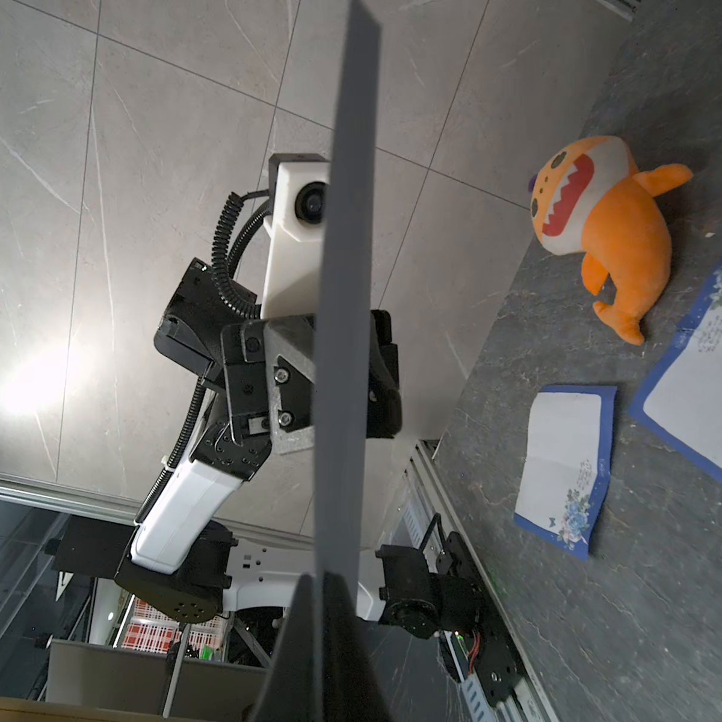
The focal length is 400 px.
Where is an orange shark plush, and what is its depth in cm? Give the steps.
Position in the image: (595, 212)
Edges: (531, 203), (669, 258)
Span in the image = √((669 − 531)² + (258 − 203)²) = 149 px
Real span ≈ 15.7 cm
Distance = focal length × real span / span in the image = 400 × 15.7 / 149 = 42.1 cm
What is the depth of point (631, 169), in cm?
41.5
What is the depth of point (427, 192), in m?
0.653
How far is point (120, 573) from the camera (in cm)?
41.9
